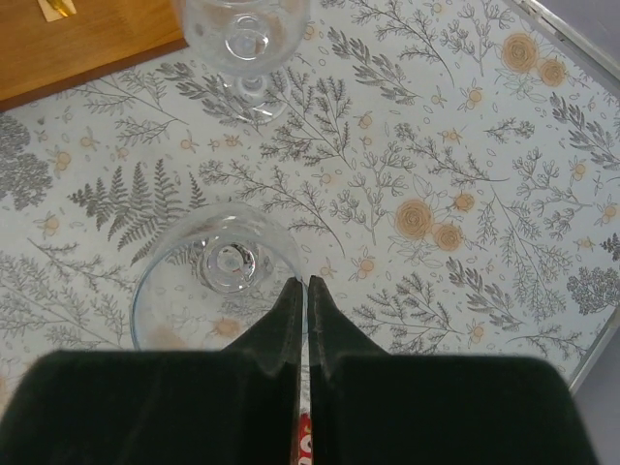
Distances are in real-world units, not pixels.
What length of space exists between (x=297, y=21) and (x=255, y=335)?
0.350m

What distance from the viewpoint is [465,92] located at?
0.379 metres

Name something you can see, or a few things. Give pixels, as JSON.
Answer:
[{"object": "wine glass", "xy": [218, 263]}]

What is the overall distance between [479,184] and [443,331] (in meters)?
0.154

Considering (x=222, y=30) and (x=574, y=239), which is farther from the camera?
(x=574, y=239)

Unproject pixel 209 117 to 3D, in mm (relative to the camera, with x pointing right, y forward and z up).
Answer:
(-93, 352, 111)

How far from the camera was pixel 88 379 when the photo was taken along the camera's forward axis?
0.106 ft

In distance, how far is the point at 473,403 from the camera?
0.031 m

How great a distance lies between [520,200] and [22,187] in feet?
1.570

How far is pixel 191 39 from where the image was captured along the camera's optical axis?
335 mm

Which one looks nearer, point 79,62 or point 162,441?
point 162,441

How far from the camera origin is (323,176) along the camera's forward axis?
1.204ft

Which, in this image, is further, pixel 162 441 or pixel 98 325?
pixel 98 325

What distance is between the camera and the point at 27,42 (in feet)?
1.029

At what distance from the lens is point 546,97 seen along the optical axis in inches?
15.31

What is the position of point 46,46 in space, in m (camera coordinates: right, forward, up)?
(-0.221, 0.315, 0.160)

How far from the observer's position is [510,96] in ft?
1.261

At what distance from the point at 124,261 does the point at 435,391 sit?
1.205ft
